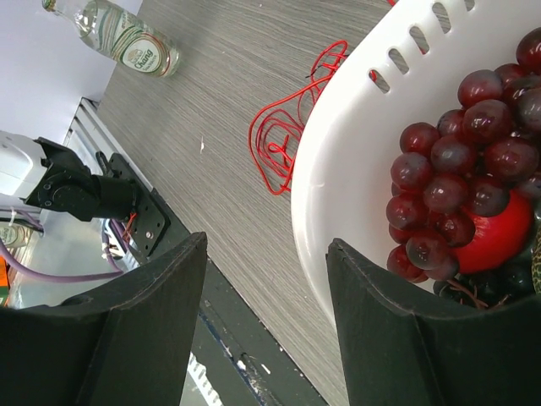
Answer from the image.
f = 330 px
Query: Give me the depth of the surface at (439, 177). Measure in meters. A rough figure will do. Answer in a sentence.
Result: The surface at (439, 177) appears at a camera distance of 0.16 m.
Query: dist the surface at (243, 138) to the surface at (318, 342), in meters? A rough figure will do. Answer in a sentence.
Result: The distance separating the surface at (243, 138) and the surface at (318, 342) is roughly 0.24 m.
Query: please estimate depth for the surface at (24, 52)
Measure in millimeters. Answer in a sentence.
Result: The surface at (24, 52) sits 574 mm from the camera.
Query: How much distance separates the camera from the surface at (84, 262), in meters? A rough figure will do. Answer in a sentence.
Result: The surface at (84, 262) sits 0.59 m from the camera.
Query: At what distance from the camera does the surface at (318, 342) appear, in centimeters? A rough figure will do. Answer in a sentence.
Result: The surface at (318, 342) has a depth from the camera of 31 cm.
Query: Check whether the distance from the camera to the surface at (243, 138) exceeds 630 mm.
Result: no
